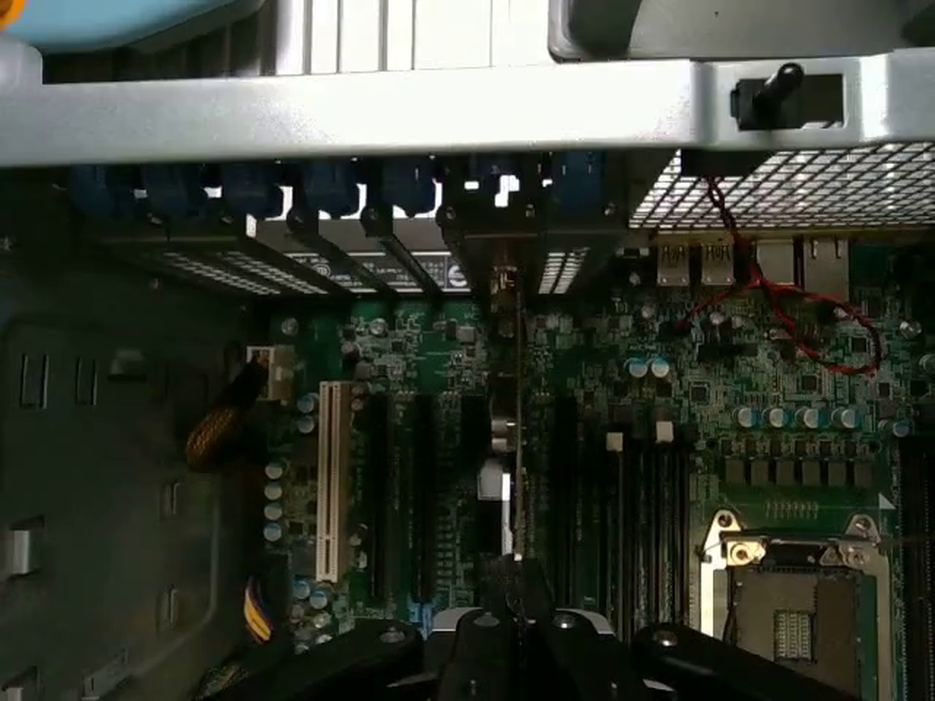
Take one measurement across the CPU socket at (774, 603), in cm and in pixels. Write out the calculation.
Real size ≈ 7.7 cm
Opposite edges: (700, 601), (890, 607)
Apparent size = √((890 - 700)² + (607 - 601)²) = 190 px
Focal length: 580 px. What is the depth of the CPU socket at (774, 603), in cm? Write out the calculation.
Depth = focal length · real size / apparent size = 580 · 7.7 / 190 = 23.5 cm
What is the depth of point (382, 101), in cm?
10.9
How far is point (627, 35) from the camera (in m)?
0.267
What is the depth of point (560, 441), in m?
0.249
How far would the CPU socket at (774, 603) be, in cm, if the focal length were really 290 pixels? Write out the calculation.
Depth = focal length · real size / apparent size = 290 · 7.7 / 190 = 11.8 cm
